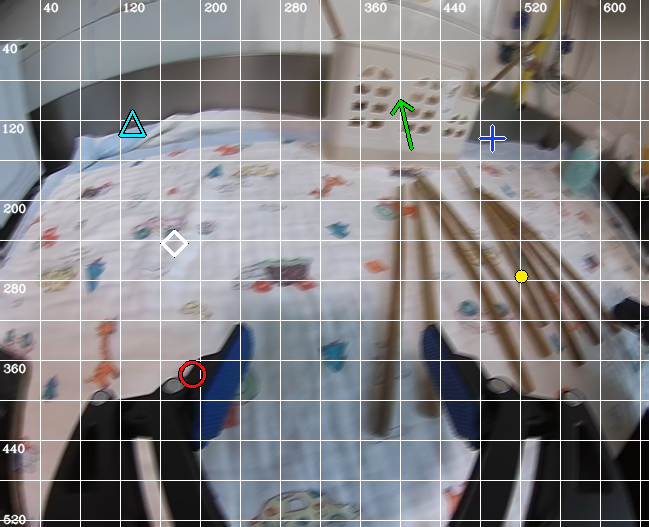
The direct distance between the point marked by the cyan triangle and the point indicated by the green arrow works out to 0.377 m.
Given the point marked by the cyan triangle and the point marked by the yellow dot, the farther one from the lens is the point marked by the cyan triangle.
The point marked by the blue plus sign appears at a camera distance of 0.461 m.
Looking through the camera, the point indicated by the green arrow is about 0.258 m away.
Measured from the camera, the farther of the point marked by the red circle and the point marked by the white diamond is the point marked by the white diamond.
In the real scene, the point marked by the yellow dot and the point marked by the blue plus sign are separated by 0.411 m, point to point.
